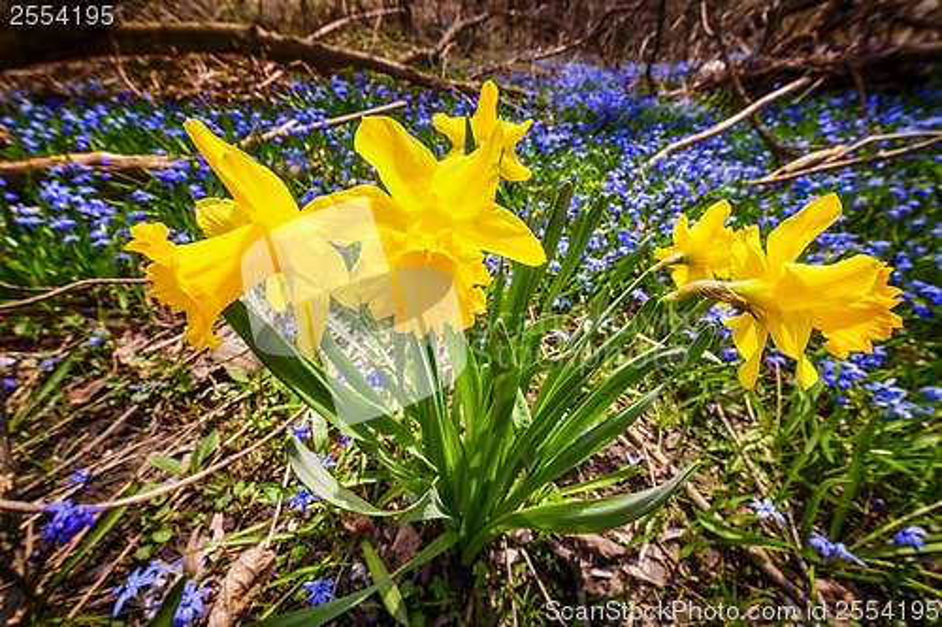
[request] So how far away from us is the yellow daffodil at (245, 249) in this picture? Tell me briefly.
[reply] Along the camera's viewing axis, the yellow daffodil at (245, 249) is 21 cm out.
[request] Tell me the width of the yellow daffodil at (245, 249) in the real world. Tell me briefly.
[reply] The real width of the yellow daffodil at (245, 249) is roughly 8 cm.
